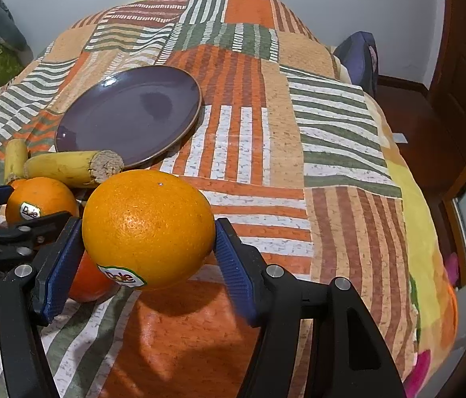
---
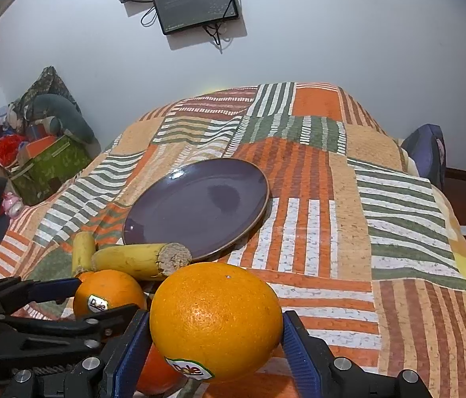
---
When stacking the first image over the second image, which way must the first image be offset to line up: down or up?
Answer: Down
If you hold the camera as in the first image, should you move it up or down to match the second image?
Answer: Up
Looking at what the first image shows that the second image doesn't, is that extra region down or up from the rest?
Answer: Down
